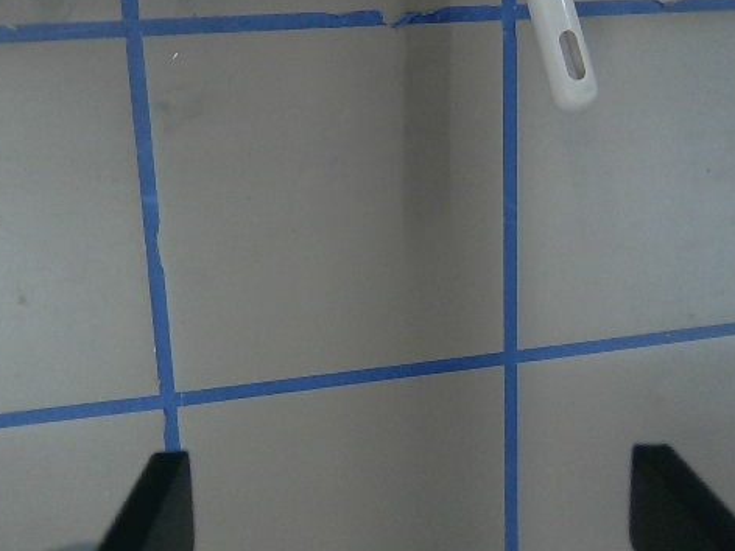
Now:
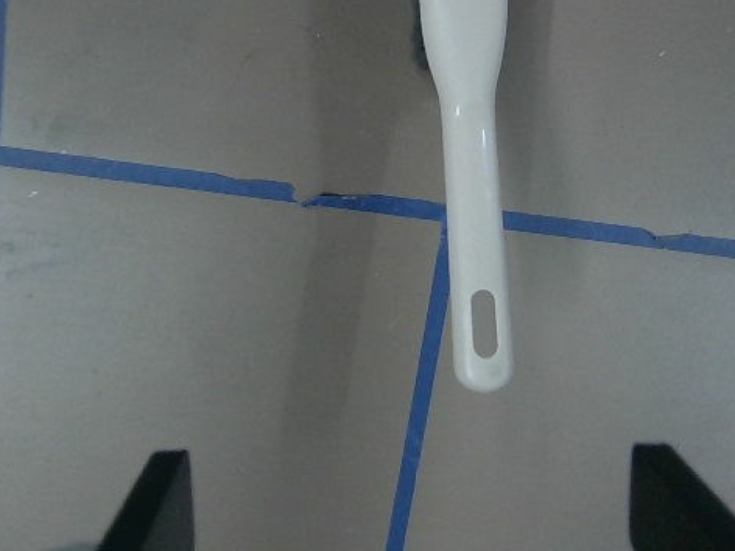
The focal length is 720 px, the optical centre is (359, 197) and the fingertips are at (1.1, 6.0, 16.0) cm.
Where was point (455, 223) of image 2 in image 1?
out of view
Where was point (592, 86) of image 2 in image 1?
out of view
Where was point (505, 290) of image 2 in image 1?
[581, 31]
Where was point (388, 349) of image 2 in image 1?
[477, 133]
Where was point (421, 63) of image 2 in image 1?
out of view
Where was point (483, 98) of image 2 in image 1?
out of view
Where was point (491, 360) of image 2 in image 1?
[583, 80]
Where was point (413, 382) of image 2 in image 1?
[501, 157]
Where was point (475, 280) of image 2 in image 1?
[559, 24]
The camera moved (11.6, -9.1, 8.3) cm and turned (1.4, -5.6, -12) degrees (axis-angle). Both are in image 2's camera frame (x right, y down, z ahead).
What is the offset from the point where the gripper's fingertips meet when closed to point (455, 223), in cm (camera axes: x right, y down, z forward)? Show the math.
Match in image 1: out of view, so can't triangulate
Depth by eye ≈ 30.8 cm
Right of the camera = (x − centre x) × depth / focal length = (455 − 359) × 30.8 / 720 = 4.1 cm
Down from the camera = (y − centre y) × depth / focal length = (223 − 197) × 30.8 / 720 = 1.1 cm
From the fingertips = (right, down, depth) − fingertips = (4.1, 1.1, 30.8) − (1.1, 6.0, 16.0) = (3.0, -4.9, 14.8) cm
Between the fingers? no
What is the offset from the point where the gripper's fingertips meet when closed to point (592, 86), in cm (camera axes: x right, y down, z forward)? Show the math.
Match in image 1: out of view, so can't triangulate
Depth by eye ≈ 36.7 cm
Right of the camera = (x − centre x) × depth / focal length = (592 − 359) × 36.7 / 720 = 11.9 cm
Down from the camera = (y − centre y) × depth / focal length = (86 − 197) × 36.7 / 720 = -5.7 cm
From the fingertips = (right, down, depth) − fingertips = (11.9, -5.7, 36.7) − (1.1, 6.0, 16.0) = (10.8, -11.7, 20.7) cm
Between the fingers? no
